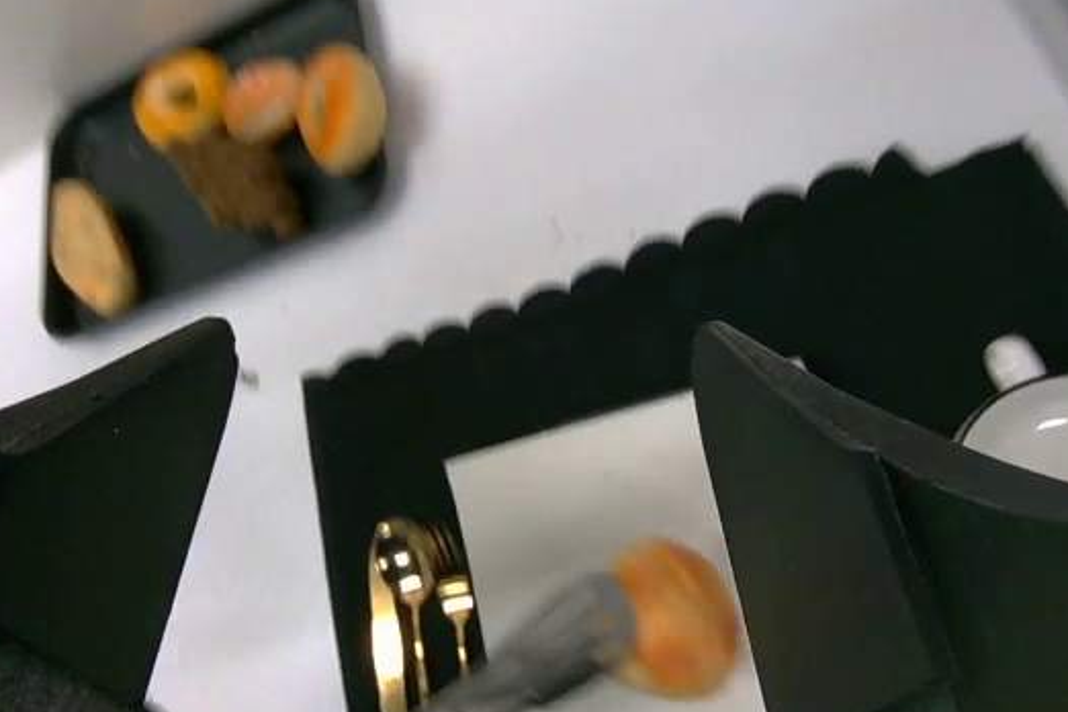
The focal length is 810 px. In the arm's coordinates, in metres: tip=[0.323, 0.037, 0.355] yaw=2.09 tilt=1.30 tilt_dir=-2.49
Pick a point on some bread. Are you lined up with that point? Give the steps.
Bread: pixel (684, 653)
Spot straight below the gripper: (755, 494)
Offset right in the image ≈ -0.023 m
Offset up in the image ≈ -0.071 m
Image right, in the arm's axes = (cos(yaw), sin(yaw)) = (cos(2.09), sin(2.09)) = (-0.496, 0.868)
Image up, in the arm's axes = (-sin(yaw), cos(yaw)) = (-0.868, -0.496)
Move = offset right · image right + offset up · image up = -0.023 · (-0.496, 0.868) + (-0.071) · (-0.868, -0.496) = (0.073, 0.015) m
Target = tip + move = (0.323, 0.037) + (0.073, 0.015) = (0.396, 0.052) m
Length of the move = √(0.073² + 0.015²) = 0.075 m
Lined up (within 0.02 m)? 0.075 ≥ 0.02, so no
